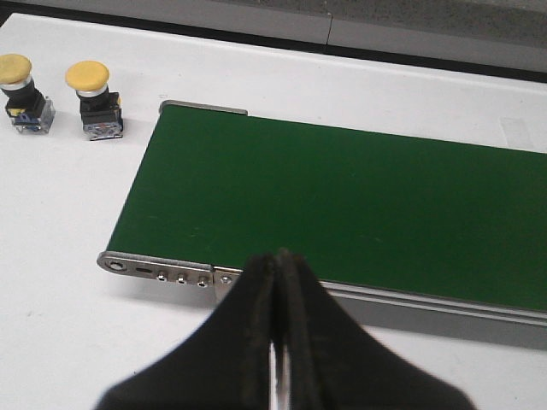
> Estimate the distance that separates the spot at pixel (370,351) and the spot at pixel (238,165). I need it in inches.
~11.4 inches.
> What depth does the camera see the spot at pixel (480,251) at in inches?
~12.4 inches.
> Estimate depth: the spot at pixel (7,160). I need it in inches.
~16.3 inches.
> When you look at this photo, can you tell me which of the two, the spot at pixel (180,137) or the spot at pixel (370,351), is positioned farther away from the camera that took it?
The spot at pixel (180,137).
